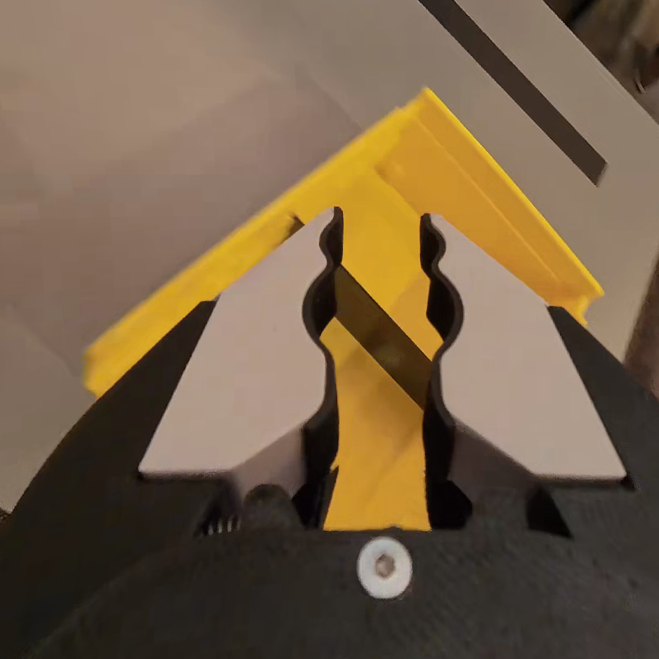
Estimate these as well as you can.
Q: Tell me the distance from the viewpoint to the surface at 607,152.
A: 515 mm
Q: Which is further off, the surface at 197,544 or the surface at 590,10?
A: The surface at 590,10
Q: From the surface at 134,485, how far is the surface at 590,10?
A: 2411 mm
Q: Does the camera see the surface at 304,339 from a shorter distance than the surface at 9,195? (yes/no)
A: Yes
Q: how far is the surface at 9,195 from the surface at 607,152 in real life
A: 622 mm
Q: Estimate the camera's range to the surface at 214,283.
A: 267 mm
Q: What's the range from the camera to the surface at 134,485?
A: 69 mm
